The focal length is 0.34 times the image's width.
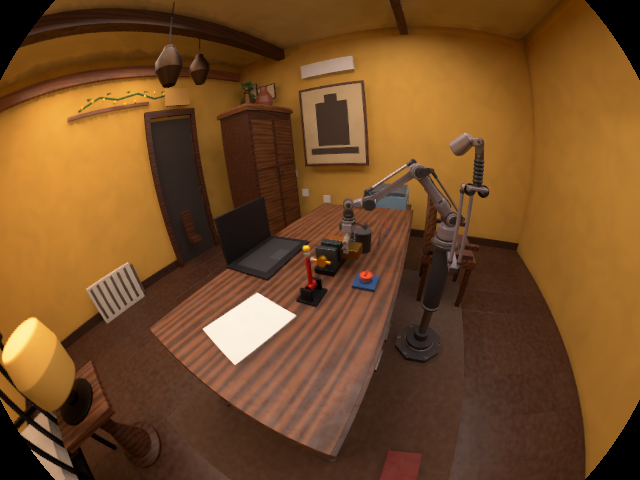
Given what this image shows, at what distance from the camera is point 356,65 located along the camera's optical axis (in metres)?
2.378

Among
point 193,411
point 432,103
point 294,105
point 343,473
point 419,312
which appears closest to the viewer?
point 343,473

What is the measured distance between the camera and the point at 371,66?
230.4 cm

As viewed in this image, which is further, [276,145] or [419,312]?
[276,145]

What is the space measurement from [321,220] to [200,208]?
7.580 ft

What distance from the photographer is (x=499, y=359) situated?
1.080 m

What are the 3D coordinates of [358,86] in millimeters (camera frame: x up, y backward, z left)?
(2114, -2414, -530)

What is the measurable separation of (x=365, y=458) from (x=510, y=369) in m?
1.242

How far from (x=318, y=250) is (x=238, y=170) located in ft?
6.718

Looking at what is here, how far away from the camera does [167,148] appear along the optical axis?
2317 mm

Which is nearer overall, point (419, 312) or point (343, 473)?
point (343, 473)

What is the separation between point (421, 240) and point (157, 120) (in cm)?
425.4

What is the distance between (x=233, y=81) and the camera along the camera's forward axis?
9.932 ft

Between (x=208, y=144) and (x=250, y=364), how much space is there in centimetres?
350.0

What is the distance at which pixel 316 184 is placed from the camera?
139.17 inches

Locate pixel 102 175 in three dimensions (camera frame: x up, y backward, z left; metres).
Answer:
(0.780, -1.565, 2.632)

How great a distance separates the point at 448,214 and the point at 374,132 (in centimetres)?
229.7

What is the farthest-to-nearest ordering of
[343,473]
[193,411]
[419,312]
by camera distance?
[419,312] → [193,411] → [343,473]

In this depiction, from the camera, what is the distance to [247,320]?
0.813 metres

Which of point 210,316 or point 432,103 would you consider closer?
point 210,316

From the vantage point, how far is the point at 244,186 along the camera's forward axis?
2.624m

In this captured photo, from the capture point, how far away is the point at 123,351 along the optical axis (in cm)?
130.8

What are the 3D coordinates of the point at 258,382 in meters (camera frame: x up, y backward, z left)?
(-0.453, -0.563, 0.196)
